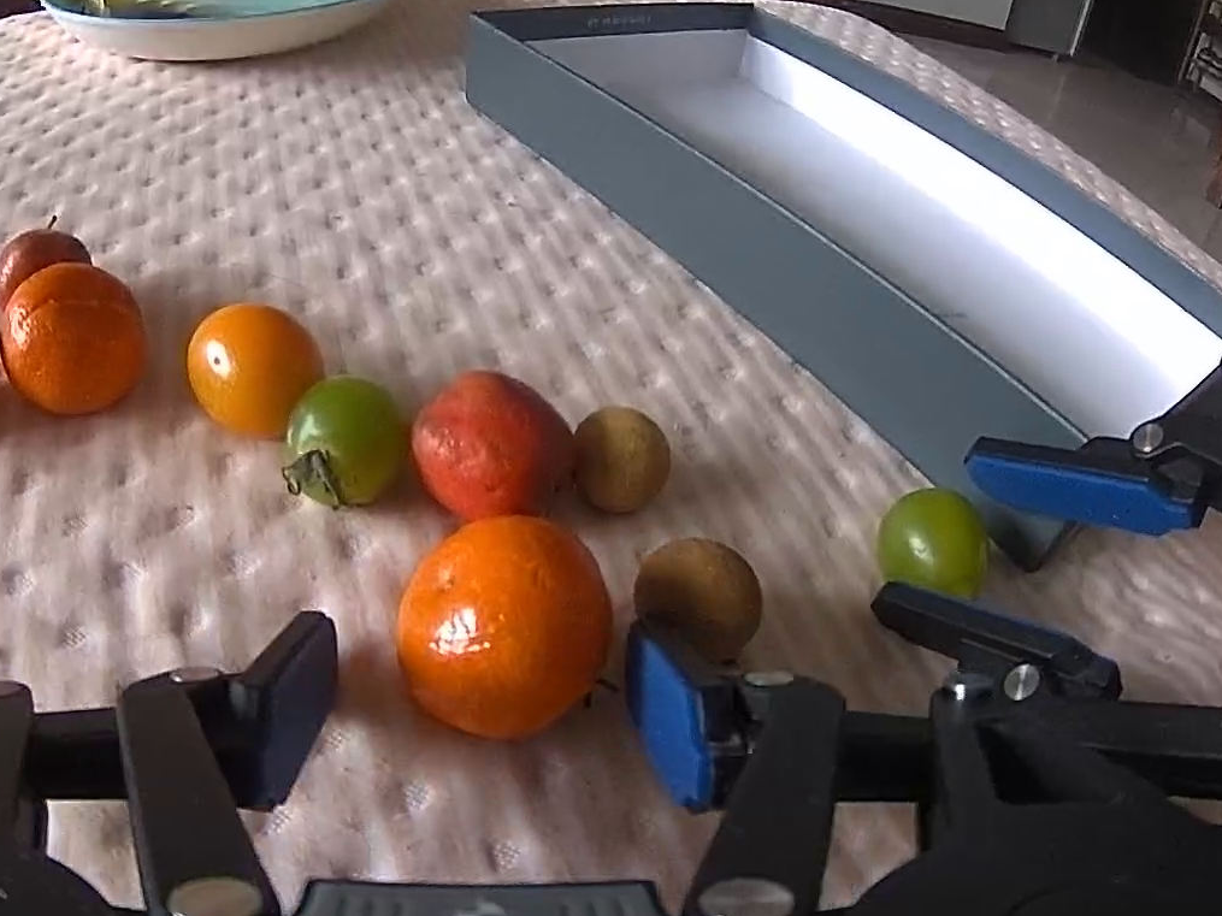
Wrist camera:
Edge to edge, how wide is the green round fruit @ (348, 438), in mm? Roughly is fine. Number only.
26

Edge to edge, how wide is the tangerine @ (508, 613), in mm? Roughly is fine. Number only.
39

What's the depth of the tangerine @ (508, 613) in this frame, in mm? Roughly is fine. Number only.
143

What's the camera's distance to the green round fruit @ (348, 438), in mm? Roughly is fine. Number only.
188

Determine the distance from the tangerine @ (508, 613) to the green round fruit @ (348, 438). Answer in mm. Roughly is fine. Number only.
62

